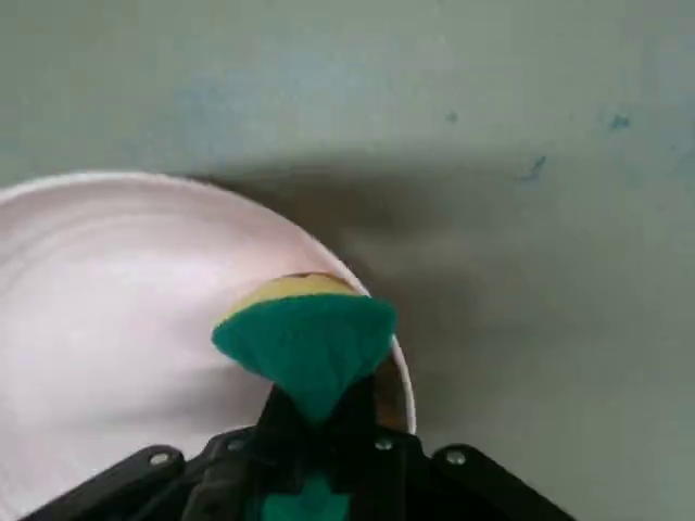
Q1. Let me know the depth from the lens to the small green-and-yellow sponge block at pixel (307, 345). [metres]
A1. Depth: 0.130 metres.

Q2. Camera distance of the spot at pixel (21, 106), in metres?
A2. Roughly 0.147 metres.

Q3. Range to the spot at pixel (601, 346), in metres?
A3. 0.172 metres, roughly.

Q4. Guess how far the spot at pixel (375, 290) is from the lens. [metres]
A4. The camera is 0.165 metres from the spot at pixel (375, 290).

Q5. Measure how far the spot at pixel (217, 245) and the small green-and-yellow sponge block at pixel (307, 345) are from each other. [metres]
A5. The distance is about 0.053 metres.

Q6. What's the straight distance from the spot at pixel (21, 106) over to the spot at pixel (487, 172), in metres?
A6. About 0.168 metres apart.

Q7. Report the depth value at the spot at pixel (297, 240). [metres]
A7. That's 0.149 metres.

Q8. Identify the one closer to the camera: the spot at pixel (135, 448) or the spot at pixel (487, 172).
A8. The spot at pixel (487, 172) is nearer the lens.

